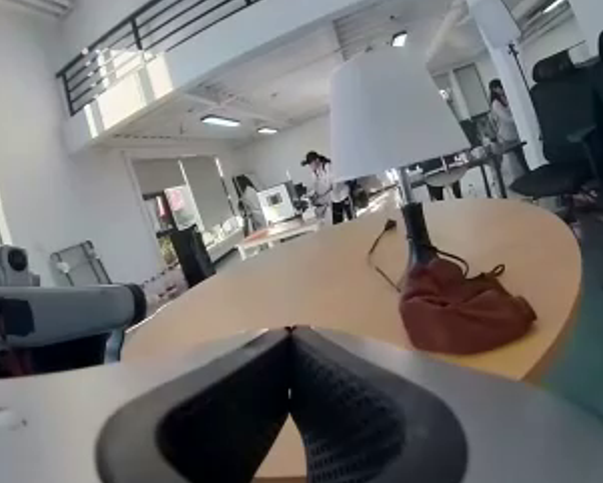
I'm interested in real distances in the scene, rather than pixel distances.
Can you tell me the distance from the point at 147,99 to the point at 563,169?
4.022 metres

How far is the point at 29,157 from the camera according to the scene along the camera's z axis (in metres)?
2.923

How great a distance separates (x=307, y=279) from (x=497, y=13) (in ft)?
8.224

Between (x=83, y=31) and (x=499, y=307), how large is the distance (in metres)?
5.196

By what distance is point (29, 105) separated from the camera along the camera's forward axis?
2877 millimetres

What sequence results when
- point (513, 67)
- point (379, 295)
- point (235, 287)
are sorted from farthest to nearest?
point (513, 67)
point (235, 287)
point (379, 295)

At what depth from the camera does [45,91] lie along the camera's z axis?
3.071m

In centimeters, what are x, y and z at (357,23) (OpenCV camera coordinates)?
(68.4, -252.8, 293.0)

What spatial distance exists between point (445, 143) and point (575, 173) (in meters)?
1.717

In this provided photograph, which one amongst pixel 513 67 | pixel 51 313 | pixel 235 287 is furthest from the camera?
pixel 513 67

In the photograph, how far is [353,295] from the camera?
1.817 ft

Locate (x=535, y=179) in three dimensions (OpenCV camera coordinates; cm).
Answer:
(147.9, -33.2, 160.8)

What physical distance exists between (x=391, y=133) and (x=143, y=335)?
2.329 ft

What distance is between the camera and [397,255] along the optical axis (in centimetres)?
65.2

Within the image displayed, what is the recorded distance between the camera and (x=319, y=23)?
2487 mm

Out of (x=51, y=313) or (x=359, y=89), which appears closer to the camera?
(x=51, y=313)

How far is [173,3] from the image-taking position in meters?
2.706

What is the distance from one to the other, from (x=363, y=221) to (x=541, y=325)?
808mm

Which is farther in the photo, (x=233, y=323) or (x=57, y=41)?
(x=57, y=41)

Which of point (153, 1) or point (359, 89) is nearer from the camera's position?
point (359, 89)

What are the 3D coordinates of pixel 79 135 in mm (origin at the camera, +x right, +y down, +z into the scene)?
(-3043, -1330, 3369)

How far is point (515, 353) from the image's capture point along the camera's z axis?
26.4 centimetres

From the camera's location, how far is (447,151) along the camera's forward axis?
0.347 metres
